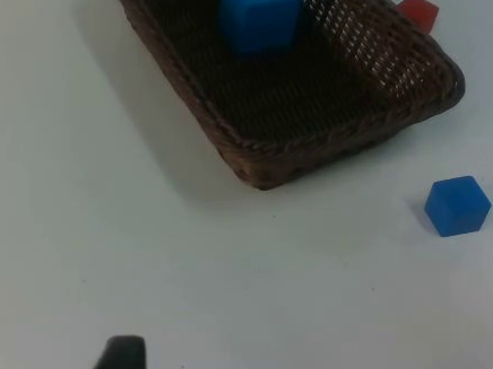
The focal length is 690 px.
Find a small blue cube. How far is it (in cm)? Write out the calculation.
Pixel: (458, 207)
Edge pixels: (453, 178), (463, 233)
Size in pixels = √((463 − 453)² + (233 − 178)²) = 56 px
True size ≈ 3.8 cm
Distance = focal length × true size / size in pixels = 690 × 3.8 / 56 = 46.8 cm
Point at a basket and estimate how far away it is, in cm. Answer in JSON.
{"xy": [362, 75], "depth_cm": 58.0}
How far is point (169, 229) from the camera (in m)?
0.49
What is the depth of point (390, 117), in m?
0.47
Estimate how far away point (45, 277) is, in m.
0.47
